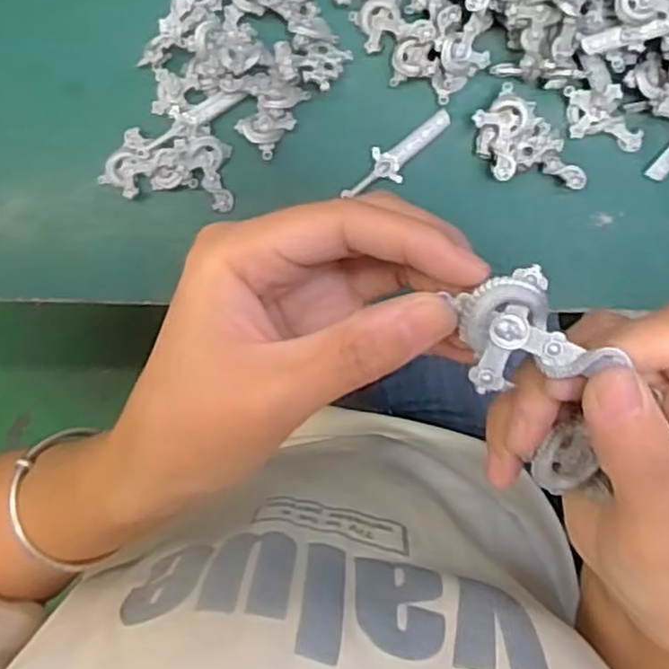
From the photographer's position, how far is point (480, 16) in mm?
384

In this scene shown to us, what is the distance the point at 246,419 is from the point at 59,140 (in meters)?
0.309

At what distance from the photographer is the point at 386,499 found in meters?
0.351

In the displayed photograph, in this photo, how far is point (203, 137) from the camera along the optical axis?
40.2cm

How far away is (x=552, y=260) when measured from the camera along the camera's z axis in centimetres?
41.2

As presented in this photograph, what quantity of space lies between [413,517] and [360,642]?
0.092 m

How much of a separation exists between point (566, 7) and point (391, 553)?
0.908ft

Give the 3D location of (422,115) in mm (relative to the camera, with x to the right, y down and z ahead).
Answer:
(50, -128, 409)

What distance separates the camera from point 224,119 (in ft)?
1.342

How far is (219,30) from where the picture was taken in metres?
0.388

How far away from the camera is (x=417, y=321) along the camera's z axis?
18.7 cm

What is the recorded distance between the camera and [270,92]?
401 millimetres

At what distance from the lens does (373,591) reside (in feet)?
0.897

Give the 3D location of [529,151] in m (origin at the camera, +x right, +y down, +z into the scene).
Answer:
(0.105, -0.101, 0.393)

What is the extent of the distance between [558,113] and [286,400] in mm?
292

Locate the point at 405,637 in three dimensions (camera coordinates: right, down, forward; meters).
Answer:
(0.024, 0.106, 0.260)

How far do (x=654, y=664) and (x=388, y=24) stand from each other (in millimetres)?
335
